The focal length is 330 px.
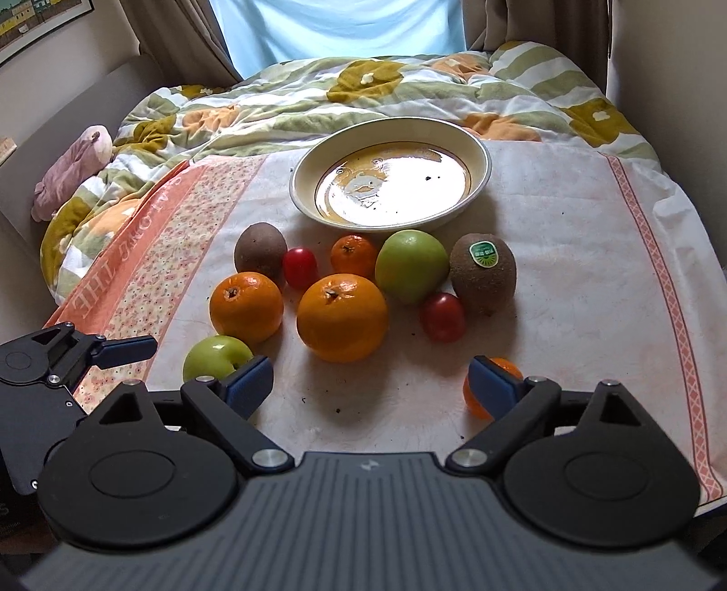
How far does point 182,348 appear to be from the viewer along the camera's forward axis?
271mm

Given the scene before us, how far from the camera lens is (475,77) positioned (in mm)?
912

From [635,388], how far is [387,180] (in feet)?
0.999

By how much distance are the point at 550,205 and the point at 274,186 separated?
31.8cm

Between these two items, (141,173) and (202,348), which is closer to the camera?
(202,348)

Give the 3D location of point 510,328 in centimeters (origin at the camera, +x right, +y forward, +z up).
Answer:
(10.4, 22.9, -3.6)

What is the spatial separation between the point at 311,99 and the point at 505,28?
2.507 feet

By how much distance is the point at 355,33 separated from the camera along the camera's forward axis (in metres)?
1.272

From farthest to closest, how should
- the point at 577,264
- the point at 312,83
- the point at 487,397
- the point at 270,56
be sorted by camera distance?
the point at 270,56 > the point at 312,83 > the point at 577,264 > the point at 487,397

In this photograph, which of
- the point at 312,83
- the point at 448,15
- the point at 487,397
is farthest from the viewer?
the point at 448,15

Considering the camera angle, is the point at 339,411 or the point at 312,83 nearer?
the point at 339,411

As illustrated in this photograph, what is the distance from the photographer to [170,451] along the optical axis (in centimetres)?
5.2

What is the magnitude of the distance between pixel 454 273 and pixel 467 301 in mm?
21

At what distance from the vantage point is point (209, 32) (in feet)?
3.889

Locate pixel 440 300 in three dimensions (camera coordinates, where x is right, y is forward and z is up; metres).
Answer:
(0.049, 0.225, -0.014)

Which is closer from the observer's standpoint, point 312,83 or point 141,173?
point 141,173

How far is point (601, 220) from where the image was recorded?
0.892 ft

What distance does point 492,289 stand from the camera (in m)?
0.212

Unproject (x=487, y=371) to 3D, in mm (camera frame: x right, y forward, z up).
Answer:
(43, 114, -33)

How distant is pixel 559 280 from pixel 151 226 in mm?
499

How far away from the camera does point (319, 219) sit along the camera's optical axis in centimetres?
28.2

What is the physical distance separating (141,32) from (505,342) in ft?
6.688

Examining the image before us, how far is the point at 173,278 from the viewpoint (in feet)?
1.084
